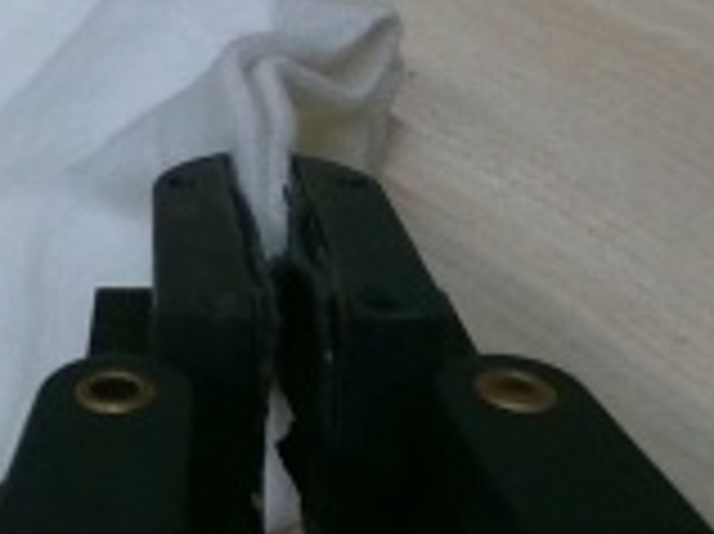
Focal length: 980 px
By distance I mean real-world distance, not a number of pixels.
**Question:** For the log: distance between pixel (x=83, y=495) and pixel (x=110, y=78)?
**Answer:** 0.101 m

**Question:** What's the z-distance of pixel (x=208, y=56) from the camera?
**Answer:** 0.140 m

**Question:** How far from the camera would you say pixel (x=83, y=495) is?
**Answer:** 0.059 m

